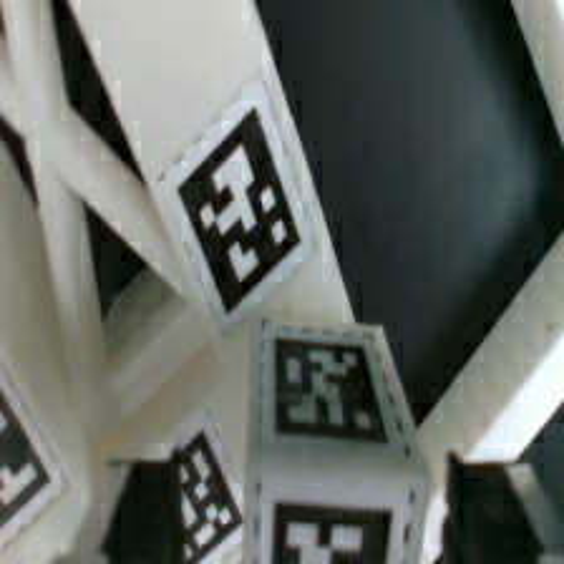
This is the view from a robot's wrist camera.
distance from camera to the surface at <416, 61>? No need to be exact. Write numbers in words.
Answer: Nineteen centimetres.
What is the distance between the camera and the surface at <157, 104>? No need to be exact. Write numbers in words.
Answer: Nine centimetres.
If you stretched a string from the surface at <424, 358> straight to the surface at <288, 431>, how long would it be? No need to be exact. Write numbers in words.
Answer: Seventeen centimetres.
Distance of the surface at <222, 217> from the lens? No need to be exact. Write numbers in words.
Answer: Nine centimetres.
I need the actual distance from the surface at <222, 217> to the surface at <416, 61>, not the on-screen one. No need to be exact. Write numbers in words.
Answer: Thirteen centimetres.
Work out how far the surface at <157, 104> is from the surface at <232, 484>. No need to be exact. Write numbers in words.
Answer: Six centimetres.
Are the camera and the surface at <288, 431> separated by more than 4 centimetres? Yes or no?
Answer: Yes.
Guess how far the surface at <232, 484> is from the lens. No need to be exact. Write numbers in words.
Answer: Eleven centimetres.
